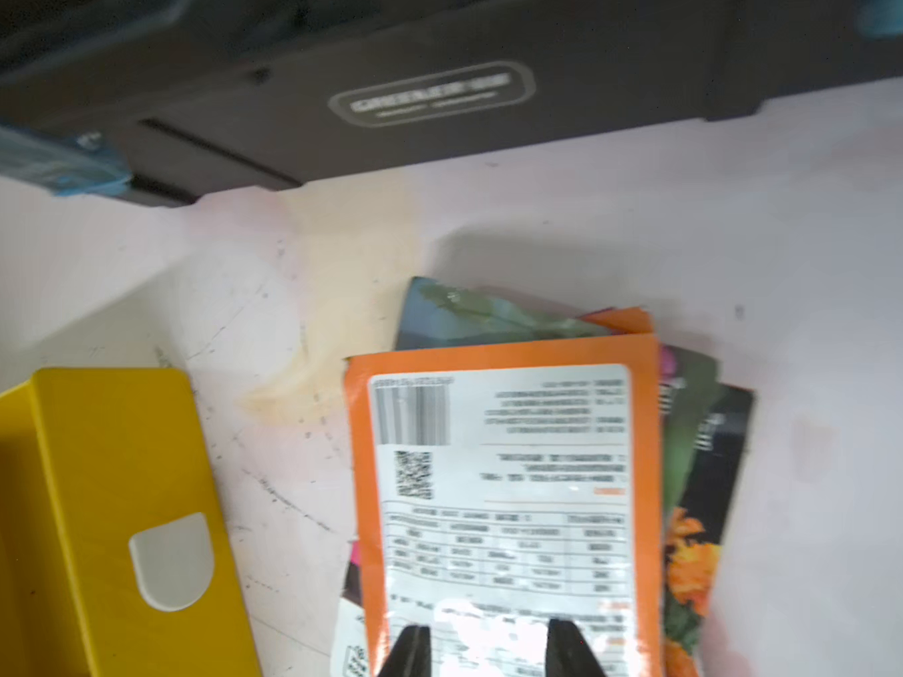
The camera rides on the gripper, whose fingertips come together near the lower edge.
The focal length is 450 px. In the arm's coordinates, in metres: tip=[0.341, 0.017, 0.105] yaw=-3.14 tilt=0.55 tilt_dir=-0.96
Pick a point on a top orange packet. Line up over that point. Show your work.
Top orange packet: pixel (507, 485)
Where the gripper would land: (547, 545)
Offset right in the image ≈ -0.014 m
Offset up in the image ≈ 0.019 m
Image right, in the arm's axes = (cos(yaw), sin(yaw)) = (cos(-3.14), sin(-3.14)) = (-1.000, -0.002)
Image up, in the arm's axes = (-sin(yaw), cos(yaw)) = (0.002, -1.000)
Move = offset right × image right + offset up × image up = -0.014 × (-1.000, -0.002) + 0.019 × (0.002, -1.000) = (0.014, -0.019) m
Target = tip + move = (0.341, 0.017) + (0.014, -0.019) = (0.355, -0.002) m
Distance to move = √(0.014² + (-0.019)²) = 0.024 m
Lined up before the move (within 0.02 m)? 0.024 ≥ 0.02, so no
